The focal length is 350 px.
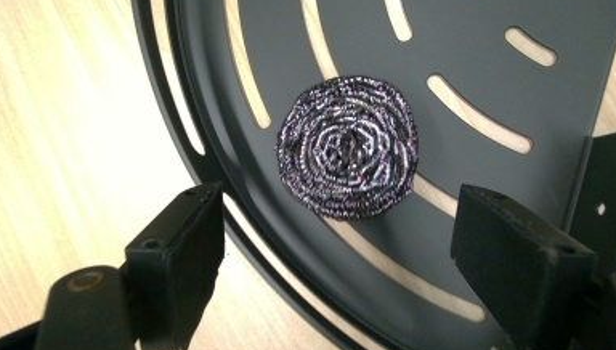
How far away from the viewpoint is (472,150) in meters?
0.16

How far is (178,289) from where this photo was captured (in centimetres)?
7.0

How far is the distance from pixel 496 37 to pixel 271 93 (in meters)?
0.11

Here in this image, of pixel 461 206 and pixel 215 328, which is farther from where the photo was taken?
pixel 215 328

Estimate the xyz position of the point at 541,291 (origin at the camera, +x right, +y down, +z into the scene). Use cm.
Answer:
(4.5, 2.2, 6.7)

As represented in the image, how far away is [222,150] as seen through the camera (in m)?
0.18

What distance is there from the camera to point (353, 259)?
0.560 feet

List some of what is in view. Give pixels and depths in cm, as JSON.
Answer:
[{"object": "steel scourer", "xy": [348, 148], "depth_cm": 13.2}]

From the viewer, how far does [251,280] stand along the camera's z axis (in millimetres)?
178

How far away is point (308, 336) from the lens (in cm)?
17.3

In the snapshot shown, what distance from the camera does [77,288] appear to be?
0.199ft

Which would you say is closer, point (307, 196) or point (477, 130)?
point (307, 196)

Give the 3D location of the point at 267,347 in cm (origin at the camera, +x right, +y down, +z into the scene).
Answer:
(-2.1, 8.8, 17.6)

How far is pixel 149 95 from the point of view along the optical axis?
18.7 centimetres

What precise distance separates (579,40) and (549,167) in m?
0.06

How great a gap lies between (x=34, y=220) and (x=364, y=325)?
192 millimetres

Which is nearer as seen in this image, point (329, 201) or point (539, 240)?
point (539, 240)

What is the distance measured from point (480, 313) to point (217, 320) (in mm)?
130
